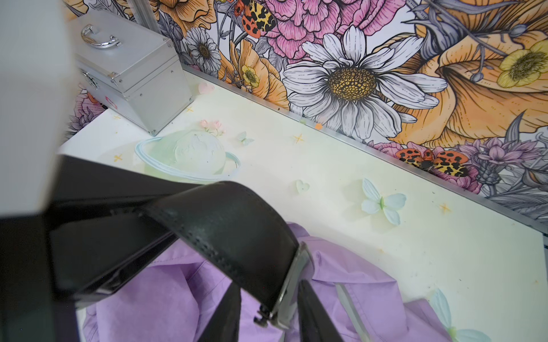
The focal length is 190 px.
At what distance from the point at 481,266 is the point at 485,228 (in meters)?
0.089

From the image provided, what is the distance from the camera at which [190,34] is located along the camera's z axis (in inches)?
22.10

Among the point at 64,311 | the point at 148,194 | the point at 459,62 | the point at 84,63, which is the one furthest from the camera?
the point at 84,63

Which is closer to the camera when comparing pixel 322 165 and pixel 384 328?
pixel 384 328

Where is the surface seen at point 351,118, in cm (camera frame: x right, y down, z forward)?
(21.8, -14.7, 50.7)

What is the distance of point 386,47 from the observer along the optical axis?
1.168ft

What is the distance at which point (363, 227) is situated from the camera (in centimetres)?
42.6

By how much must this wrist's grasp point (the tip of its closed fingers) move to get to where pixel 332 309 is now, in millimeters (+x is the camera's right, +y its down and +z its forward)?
(104, 151, 220)

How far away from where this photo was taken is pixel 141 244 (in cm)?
8.0

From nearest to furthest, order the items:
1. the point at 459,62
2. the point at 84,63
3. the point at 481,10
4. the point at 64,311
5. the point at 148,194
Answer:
the point at 64,311 → the point at 148,194 → the point at 481,10 → the point at 459,62 → the point at 84,63

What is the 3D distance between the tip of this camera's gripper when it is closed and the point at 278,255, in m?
0.016

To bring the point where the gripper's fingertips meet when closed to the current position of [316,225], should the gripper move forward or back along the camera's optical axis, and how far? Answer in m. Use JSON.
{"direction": "forward", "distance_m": 0.330}

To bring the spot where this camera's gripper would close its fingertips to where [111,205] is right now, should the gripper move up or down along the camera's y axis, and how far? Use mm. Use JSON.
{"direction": "up", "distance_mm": 40}

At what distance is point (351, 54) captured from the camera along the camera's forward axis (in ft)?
1.288

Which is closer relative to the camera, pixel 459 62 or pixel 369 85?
pixel 459 62

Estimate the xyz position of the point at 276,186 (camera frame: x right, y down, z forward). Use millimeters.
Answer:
(17, 19, 463)

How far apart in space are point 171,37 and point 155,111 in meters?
0.295

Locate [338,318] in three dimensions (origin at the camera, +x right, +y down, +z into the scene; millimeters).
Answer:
(112, 211, 311)

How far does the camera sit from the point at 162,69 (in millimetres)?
443

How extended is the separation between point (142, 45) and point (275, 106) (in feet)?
1.143

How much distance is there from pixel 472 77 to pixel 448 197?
0.261m

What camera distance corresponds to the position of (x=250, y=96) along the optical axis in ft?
1.986

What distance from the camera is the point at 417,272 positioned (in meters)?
0.390

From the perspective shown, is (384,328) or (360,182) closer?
(384,328)

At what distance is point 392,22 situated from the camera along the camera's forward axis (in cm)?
32.7

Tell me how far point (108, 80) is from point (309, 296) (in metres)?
0.512

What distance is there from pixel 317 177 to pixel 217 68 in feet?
1.488
